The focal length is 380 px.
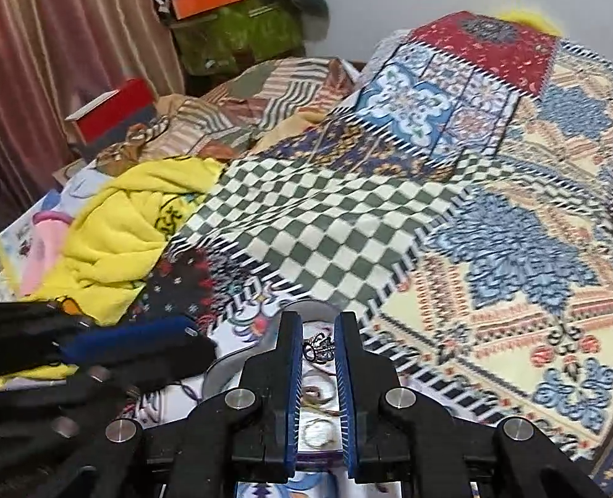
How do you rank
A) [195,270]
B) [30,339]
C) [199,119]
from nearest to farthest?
[30,339], [195,270], [199,119]

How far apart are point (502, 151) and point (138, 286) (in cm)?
50.0

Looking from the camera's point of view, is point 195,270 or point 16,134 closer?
point 195,270

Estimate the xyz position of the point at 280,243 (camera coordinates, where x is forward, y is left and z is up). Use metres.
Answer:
(0.286, 0.019, 0.004)

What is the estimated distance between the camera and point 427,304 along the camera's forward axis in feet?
0.782

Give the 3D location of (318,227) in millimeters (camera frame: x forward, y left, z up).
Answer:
(283, -9, 16)

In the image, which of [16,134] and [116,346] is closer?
[116,346]

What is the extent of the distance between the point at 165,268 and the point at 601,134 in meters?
0.595

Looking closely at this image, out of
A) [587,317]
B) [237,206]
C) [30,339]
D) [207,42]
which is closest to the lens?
[30,339]

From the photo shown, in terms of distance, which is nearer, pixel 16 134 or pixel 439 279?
pixel 439 279

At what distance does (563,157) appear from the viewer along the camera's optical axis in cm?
41.8

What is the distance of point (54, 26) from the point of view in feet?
3.932

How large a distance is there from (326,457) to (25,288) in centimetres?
69.6

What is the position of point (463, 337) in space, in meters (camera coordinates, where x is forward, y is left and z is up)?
(0.215, -0.096, -0.055)

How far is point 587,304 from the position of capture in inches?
7.93

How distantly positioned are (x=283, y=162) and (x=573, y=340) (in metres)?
0.331

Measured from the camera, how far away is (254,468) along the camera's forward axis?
0.220ft

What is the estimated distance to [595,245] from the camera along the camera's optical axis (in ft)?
0.884

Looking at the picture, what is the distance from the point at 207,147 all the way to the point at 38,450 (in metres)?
0.761

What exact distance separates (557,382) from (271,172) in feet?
1.101

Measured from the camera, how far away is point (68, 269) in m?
0.457

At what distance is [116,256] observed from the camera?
44.1 centimetres

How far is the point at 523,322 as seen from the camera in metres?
0.207
